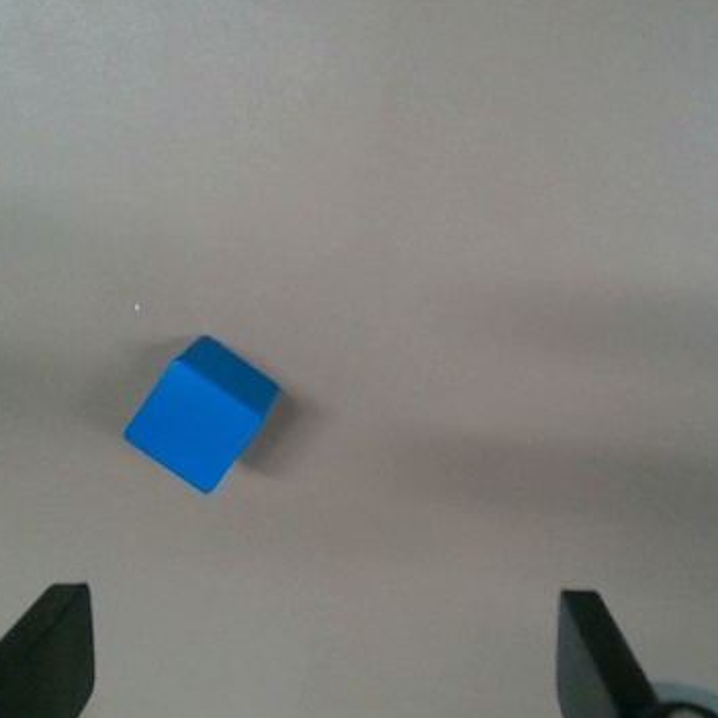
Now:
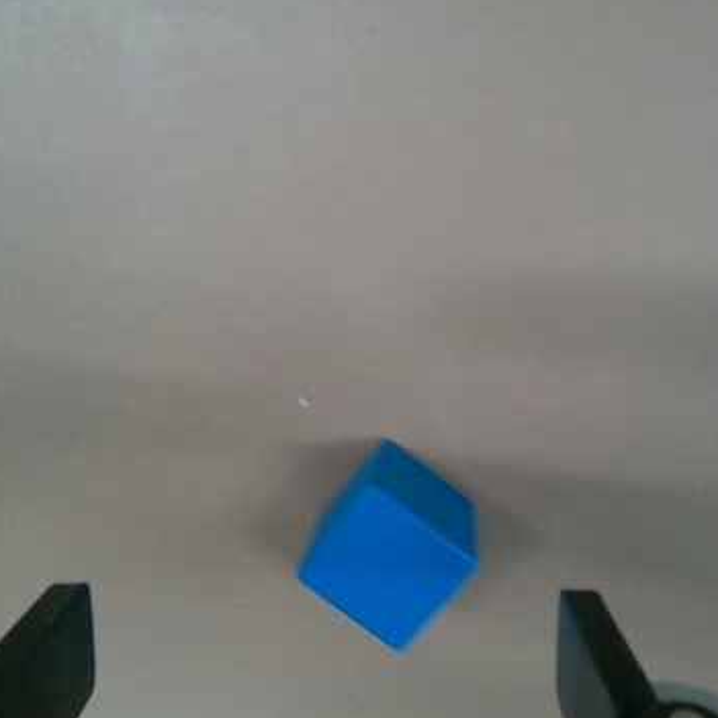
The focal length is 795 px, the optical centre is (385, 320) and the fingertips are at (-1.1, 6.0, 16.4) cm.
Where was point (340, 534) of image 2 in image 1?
[163, 406]
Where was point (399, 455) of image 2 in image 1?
[214, 346]
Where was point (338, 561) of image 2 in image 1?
[160, 425]
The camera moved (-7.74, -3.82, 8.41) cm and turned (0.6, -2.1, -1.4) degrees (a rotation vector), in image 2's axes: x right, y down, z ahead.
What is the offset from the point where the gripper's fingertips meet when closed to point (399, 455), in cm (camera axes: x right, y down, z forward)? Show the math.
Match in image 1: (214, 346)
Lens distortion: small
Corrected for the turn = (214, 346) rotated by (-0.6, 2.1, 1.4) degrees = (244, 350)
Parallax in x = 244 - 399 = -155 px
Pixels from centre = 244 - 385 = -141 px
Depth = (focal length × move right - pixels from centre × move ahead) / parallax = (795 × (-7.74) - (-141) × 8.41) / (-155) = (-6153.3 - (-1185.81)) / (-155) = -4967.49 / (-155) = 32.0 cm
Right of the camera = (x - centre x) × depth / focal length = (399 - 385) × 32.0 / 795 = 0.6 cm
Down from the camera = (y - centre y) × depth / focal length = (455 - 320) × 32.0 / 795 = 5.4 cm
Offset = (right, down, depth) - fingertips = (0.6, 5.4, 32.0) - (-1.1, 6.0, 16.4) = (1.7, -0.6, 15.6) cm
Between the fingers? no
